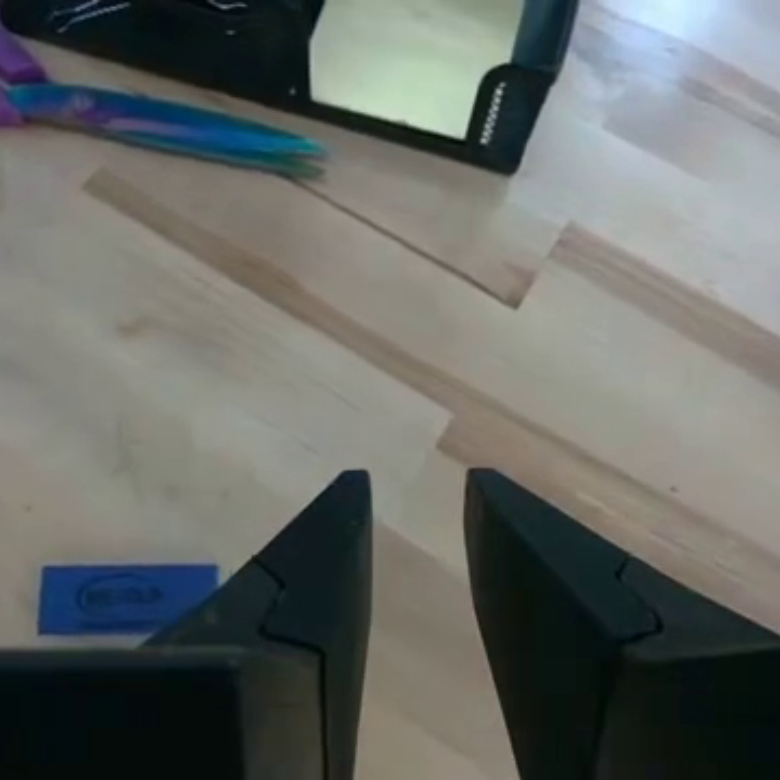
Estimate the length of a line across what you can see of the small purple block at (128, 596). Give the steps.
Real size: about 2.1 cm
Opposite edges: (128, 564), (128, 635)
Size in pixels = 635 - 564 = 71 px
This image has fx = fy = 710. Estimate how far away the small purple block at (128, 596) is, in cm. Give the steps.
Depth = focal length * real size / size in pixels = 710 * 2.1 / 71 = 21.0 cm
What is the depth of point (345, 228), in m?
0.25
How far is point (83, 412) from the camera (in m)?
0.23
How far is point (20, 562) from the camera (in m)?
0.21
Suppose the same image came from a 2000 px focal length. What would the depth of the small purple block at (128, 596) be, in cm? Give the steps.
Depth = focal length * real size / size in pixels = 2000 * 2.1 / 71 = 59.2 cm
